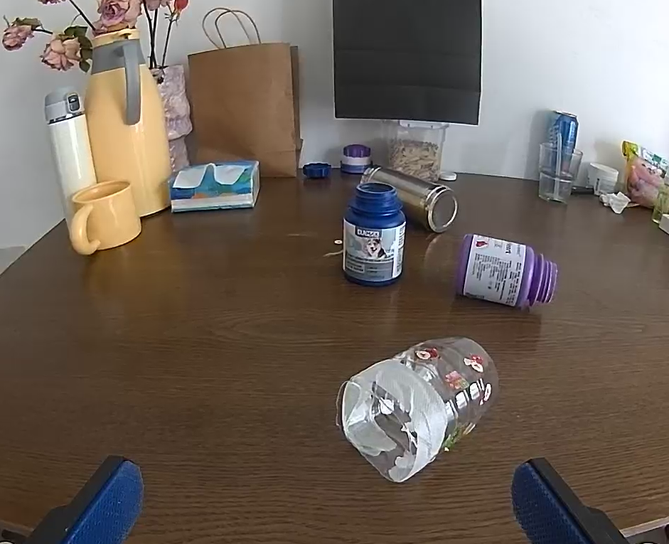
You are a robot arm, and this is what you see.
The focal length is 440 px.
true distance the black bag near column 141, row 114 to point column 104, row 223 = No black bag in view
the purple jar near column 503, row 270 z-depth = 395mm
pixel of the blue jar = column 372, row 243
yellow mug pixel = column 104, row 214
